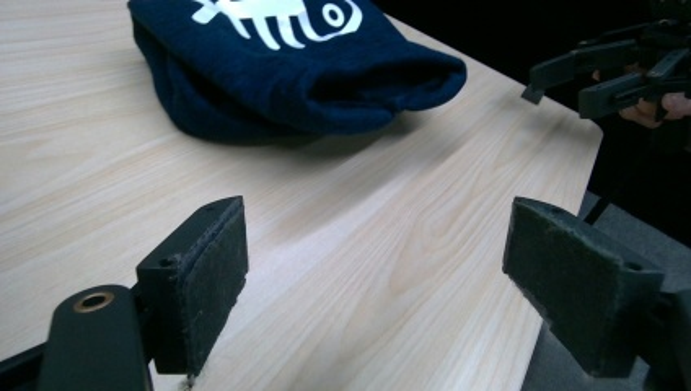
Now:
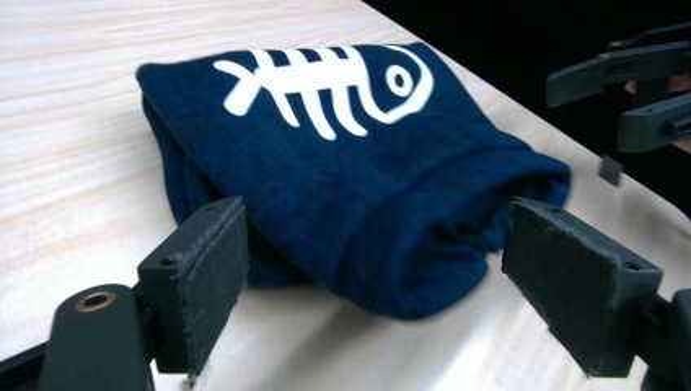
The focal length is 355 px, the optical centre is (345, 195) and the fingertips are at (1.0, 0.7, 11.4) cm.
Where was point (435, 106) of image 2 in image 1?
[362, 32]
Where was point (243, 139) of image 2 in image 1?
[206, 35]
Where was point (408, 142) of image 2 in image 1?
[334, 46]
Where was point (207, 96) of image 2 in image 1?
[179, 12]
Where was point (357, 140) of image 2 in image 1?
[296, 51]
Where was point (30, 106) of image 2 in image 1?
[46, 45]
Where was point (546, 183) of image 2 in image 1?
[447, 75]
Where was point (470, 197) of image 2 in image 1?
[371, 66]
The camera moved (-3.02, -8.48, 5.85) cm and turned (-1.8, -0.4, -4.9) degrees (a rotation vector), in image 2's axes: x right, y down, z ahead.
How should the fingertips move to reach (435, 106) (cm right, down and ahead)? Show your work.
Same point in image 1: (362, 32)
Lens distortion: small
Corrected for the turn = (362, 32) rotated by (1.8, 0.4, 4.9) degrees = (379, 20)
Disparity in y = 20 - 106 = -86 px
Pixels from centre = 20 - 195 = -175 px
Depth = (focal length * move down - pixels from centre * move ahead) / disparity = (355 * (-8.48) - (-175) * 5.85) / (-86) = (-3010.4 - (-1023.75)) / (-86) = -1986.65 / (-86) = 23.1 cm
Right of the camera = (x - centre x) * depth / focal length = (435 - 345) * 23.1 / 355 = 5.9 cm
Down from the camera = (y - centre y) * depth / focal length = (106 - 195) * 23.1 / 355 = -5.8 cm
Offset = (right, down, depth) - fingertips = (5.9, -5.8, 23.1) - (1.0, 0.7, 11.4) = (4.9, -6.5, 11.7) cm
Between the fingers? no
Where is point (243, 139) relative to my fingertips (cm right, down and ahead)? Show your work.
Same point in image 1: (206, 35)
Lens distortion: small
Corrected for the turn = (206, 35) rotated by (1.8, 0.4, 4.9) degrees = (222, 10)
Disparity in y = 10 - 139 = -129 px
Pixels from centre = 10 - 195 = -185 px
Depth = (focal length * move down - pixels from centre * move ahead) / disparity = (355 * (-8.48) - (-185) * 5.85) / (-129) = (-3010.4 - (-1082.25)) / (-129) = -1928.15 / (-129) = 14.9 cm
Right of the camera = (x - centre x) * depth / focal length = (243 - 345) * 14.9 / 355 = -4.3 cm
Down from the camera = (y - centre y) * depth / focal length = (139 - 195) * 14.9 / 355 = -2.4 cm
Offset = (right, down, depth) - fingertips = (-4.3, -2.4, 14.9) - (1.0, 0.7, 11.4) = (-5.3, -3.1, 3.5) cm
Between the fingers? no
